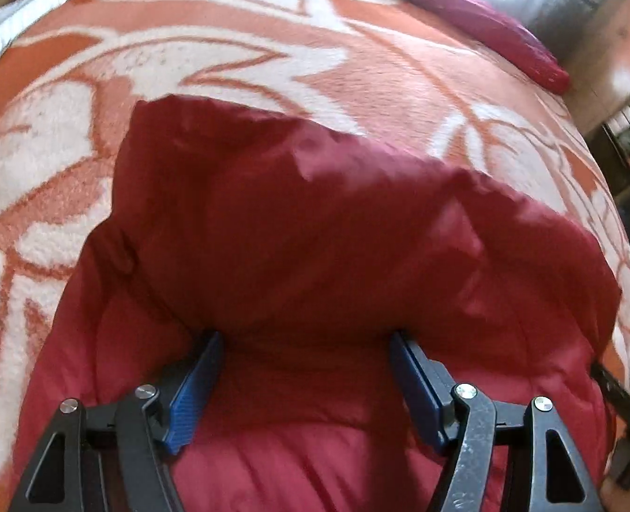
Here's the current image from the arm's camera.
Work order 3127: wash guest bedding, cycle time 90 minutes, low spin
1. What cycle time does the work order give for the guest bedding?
90 minutes
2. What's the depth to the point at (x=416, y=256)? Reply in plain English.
The camera is 4.0in from the point at (x=416, y=256).
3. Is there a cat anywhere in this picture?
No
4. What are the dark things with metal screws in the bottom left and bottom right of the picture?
Gripper fingers
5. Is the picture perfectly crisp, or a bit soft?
A bit soft
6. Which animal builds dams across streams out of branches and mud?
The beaver
